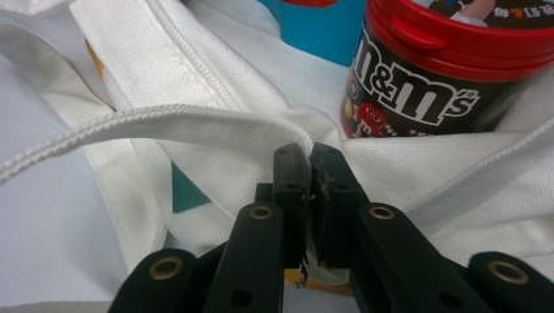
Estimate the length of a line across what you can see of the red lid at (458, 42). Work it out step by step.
True span ≈ 1.5 cm
Edges: (452, 75), (462, 22)
Span in pixels = √((462 - 452)² + (75 - 22)²) = 54 px
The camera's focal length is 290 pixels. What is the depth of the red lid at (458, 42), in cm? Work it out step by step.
Depth = focal length × true span / span in pixels = 290 × 1.5 / 54 = 8.1 cm
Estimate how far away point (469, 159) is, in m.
0.101
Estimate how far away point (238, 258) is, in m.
0.056
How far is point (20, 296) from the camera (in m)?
0.111
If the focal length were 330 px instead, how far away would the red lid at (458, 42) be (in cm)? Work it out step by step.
Depth = focal length × true span / span in pixels = 330 × 1.5 / 54 = 9.2 cm
